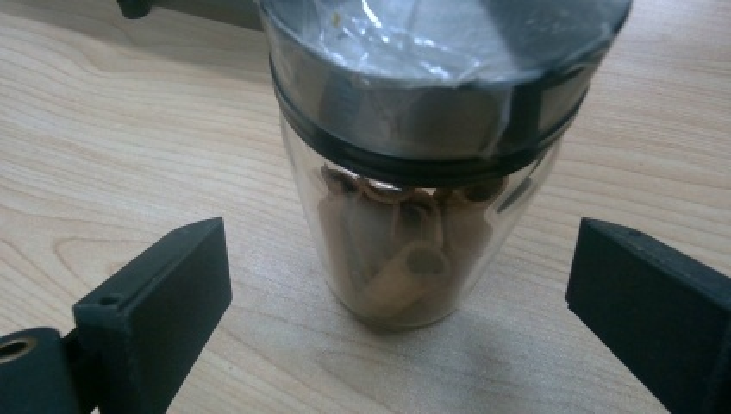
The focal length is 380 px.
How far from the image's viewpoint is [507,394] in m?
0.113

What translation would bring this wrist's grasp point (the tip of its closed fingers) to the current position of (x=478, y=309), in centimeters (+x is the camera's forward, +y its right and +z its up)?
(1.4, 2.9, -2.8)

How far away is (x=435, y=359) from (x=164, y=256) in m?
0.086

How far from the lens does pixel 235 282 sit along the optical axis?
0.133m

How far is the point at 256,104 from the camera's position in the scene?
0.178 m

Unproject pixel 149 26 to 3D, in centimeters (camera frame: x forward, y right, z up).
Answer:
(21.2, -12.3, 10.3)

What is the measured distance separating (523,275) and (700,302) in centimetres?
7.1

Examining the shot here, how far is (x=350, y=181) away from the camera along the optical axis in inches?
2.26

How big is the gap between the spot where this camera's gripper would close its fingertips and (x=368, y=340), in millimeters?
39

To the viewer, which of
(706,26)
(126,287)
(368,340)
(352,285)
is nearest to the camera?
(126,287)

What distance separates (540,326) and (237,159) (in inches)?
5.26

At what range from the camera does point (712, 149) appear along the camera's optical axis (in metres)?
0.158

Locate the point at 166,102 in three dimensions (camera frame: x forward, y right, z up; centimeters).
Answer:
(18.0, -9.6, 5.0)

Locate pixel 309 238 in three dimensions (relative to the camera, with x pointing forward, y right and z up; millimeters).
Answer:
(141, -21, -12)

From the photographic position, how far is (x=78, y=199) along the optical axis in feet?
0.502

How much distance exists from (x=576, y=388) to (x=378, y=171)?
0.105m

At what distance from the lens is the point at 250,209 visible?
0.149m

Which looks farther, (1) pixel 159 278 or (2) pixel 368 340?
(2) pixel 368 340

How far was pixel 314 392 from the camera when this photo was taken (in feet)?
0.376

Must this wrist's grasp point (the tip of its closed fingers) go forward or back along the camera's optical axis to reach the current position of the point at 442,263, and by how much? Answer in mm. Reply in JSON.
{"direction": "back", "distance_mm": 35}

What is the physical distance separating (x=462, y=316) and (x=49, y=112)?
20.9 centimetres

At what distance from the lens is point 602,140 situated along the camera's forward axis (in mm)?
161

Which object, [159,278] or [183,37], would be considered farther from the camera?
[183,37]

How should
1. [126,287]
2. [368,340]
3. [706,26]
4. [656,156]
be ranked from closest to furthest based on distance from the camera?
1. [126,287]
2. [368,340]
3. [656,156]
4. [706,26]

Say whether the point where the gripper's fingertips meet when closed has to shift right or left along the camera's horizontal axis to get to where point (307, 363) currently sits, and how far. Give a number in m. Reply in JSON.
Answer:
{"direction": "left", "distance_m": 0.027}

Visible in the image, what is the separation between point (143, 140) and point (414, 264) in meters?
0.149
